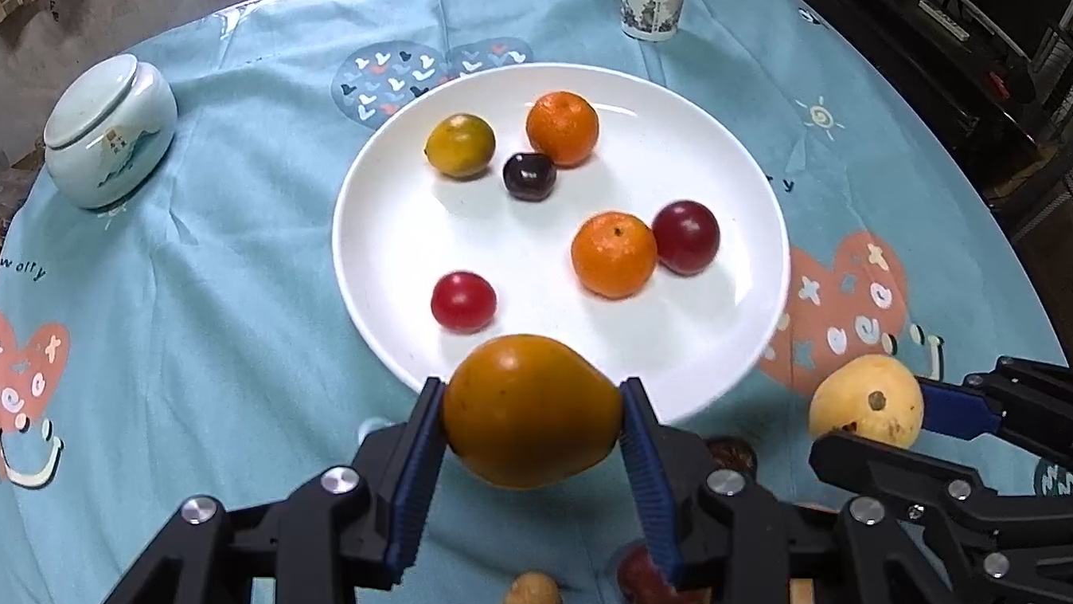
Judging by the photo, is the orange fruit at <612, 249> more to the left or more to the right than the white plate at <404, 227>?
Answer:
Right.
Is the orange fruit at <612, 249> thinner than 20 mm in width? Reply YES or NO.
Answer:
NO.
